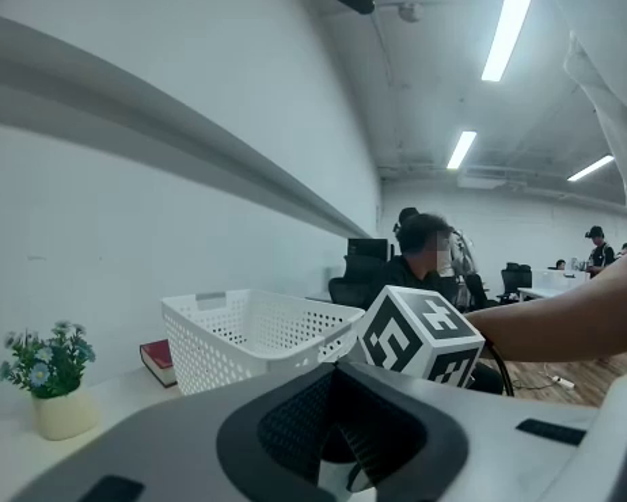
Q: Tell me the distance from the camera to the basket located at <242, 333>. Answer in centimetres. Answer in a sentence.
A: The basket located at <242, 333> sits about 57cm away.
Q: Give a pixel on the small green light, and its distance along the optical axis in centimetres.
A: I don't see any small green light in this image.
